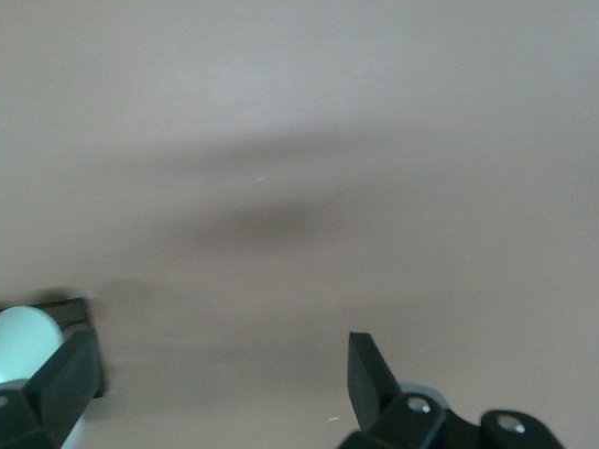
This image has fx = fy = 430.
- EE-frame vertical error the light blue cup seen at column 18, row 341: down 12 cm
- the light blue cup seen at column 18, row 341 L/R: left
